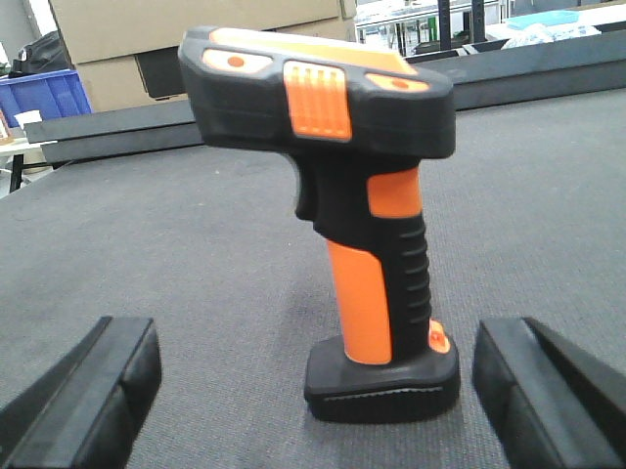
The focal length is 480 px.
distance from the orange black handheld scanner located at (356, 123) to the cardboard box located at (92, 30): 80.4cm
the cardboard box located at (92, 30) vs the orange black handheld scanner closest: the orange black handheld scanner
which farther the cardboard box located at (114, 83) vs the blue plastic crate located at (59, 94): the blue plastic crate
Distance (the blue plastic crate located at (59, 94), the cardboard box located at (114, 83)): 89.6cm
